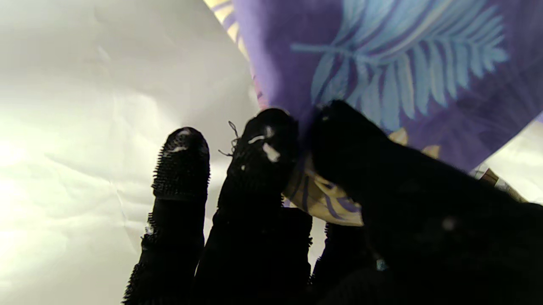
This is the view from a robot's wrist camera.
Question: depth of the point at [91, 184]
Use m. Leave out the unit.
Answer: 0.484

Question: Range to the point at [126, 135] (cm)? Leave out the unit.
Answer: 47.1

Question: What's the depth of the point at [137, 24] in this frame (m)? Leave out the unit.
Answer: 0.421

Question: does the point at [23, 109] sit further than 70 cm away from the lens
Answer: no

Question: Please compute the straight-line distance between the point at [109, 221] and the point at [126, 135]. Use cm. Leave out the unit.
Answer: 22.2

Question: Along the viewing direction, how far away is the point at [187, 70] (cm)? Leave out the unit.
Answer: 48.6

